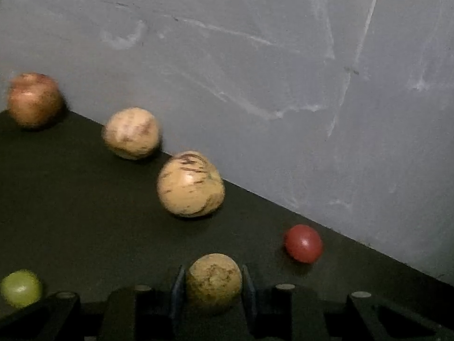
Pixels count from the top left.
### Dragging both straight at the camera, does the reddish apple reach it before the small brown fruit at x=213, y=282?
no

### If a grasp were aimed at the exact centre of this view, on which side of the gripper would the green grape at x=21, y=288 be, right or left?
left

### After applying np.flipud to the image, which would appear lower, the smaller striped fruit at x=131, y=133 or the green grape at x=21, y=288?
the smaller striped fruit

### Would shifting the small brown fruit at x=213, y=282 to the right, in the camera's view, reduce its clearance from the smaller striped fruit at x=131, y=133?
no

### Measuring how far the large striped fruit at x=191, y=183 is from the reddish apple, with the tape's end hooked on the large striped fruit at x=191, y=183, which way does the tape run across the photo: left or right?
left

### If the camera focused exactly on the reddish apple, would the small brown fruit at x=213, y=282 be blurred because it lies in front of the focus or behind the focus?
in front of the focus

